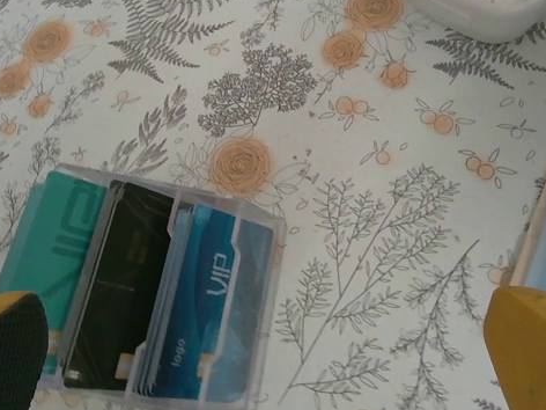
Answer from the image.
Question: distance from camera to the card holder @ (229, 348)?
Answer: 22.9 cm

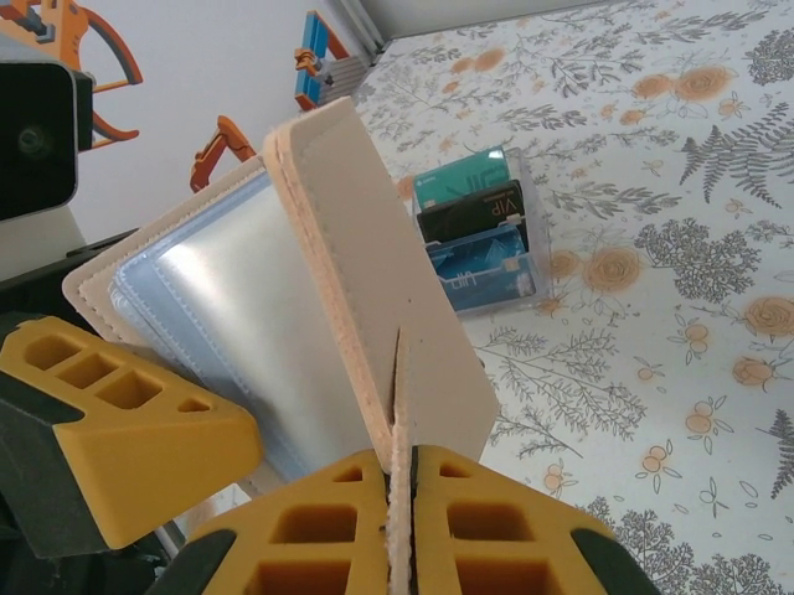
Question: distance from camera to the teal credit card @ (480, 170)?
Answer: 41.5 cm

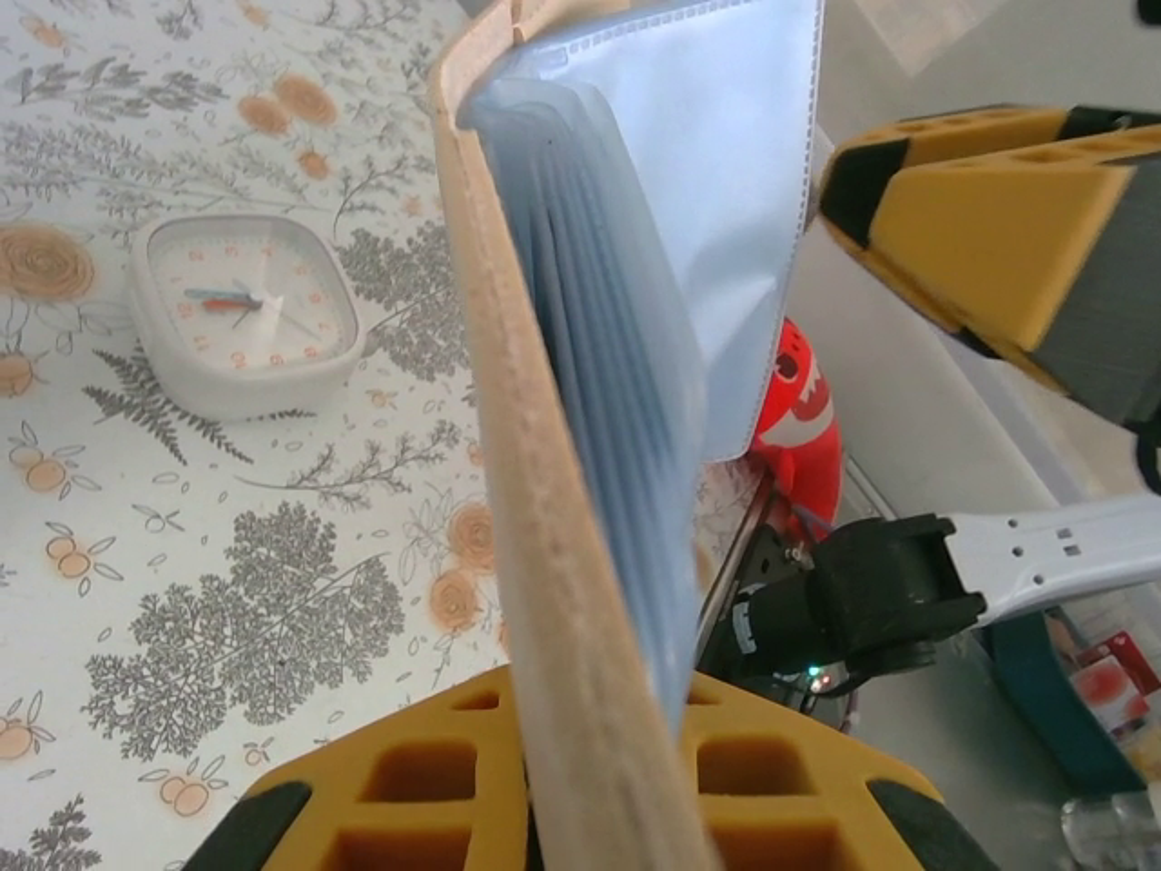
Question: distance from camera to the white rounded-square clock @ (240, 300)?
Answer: 32.1 cm

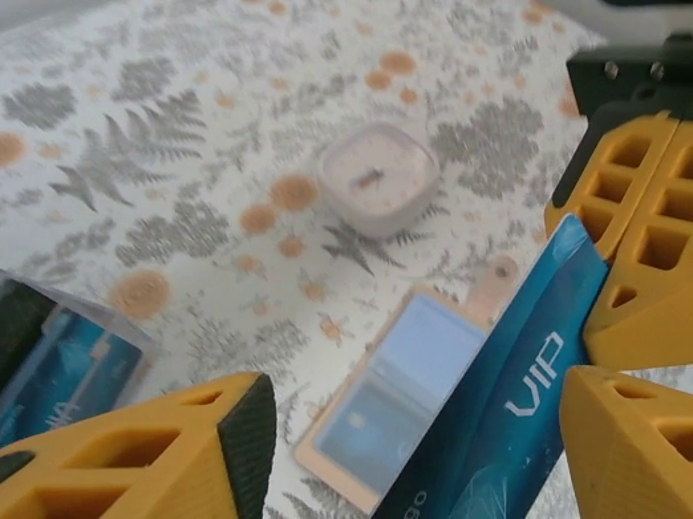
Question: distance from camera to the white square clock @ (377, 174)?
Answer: 44.6 cm

